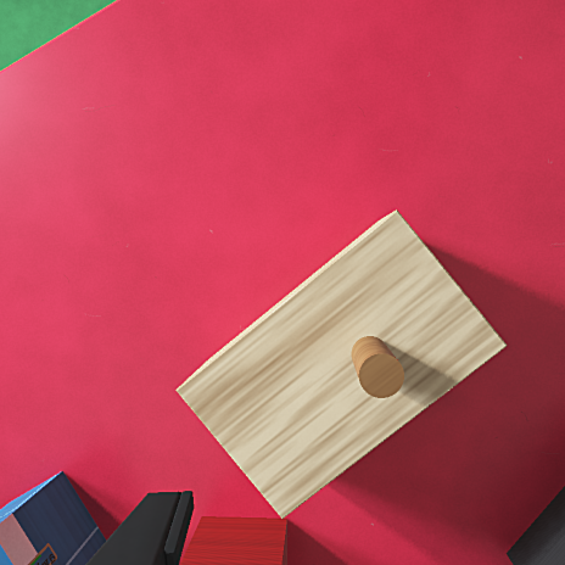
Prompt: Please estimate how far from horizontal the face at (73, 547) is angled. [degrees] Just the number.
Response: 90

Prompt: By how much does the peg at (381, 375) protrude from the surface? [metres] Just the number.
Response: 0.033

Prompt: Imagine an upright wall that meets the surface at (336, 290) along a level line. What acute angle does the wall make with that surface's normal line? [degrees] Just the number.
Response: 0

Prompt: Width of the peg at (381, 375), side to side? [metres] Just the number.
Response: 0.013

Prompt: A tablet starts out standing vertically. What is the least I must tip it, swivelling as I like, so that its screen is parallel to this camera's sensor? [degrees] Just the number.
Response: 85

